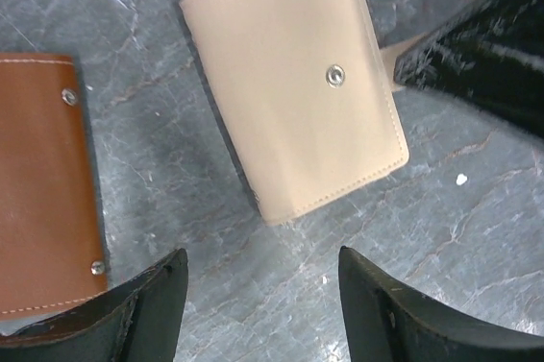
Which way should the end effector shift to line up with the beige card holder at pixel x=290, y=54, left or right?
right
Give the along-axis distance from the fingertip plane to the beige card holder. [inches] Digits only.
2.9
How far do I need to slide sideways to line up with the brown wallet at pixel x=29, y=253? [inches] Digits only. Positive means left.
3.8
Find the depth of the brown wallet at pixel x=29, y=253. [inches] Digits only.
6.0
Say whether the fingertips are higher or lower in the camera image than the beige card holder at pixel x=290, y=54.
lower
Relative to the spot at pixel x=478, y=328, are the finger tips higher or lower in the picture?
higher
